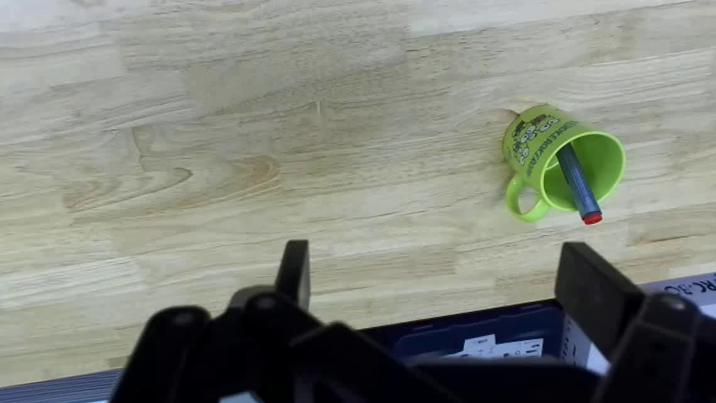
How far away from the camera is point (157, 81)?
18.11 inches

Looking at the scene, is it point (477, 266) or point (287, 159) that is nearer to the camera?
point (287, 159)

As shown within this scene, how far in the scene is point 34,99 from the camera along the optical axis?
0.453m

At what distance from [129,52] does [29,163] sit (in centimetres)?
16.5

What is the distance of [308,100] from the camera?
1.601 feet

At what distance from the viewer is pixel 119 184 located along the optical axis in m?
0.504

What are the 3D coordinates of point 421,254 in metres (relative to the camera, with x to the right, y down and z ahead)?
(0.082, 0.069, 0.600)

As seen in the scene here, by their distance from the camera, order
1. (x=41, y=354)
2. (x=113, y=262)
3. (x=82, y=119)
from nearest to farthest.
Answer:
(x=82, y=119)
(x=113, y=262)
(x=41, y=354)

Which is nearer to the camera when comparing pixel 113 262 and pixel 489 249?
pixel 113 262

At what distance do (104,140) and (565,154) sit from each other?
0.482 metres

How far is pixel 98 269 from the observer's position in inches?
21.68

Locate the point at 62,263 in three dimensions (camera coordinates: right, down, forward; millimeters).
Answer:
(-350, 73, 540)

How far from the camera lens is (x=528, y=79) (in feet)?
1.665

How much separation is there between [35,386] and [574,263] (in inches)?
30.04

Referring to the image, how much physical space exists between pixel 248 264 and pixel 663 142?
1.730ft

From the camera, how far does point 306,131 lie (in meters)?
0.503

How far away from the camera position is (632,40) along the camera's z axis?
502 millimetres

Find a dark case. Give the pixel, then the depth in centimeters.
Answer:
(479, 330), 95.9 centimeters
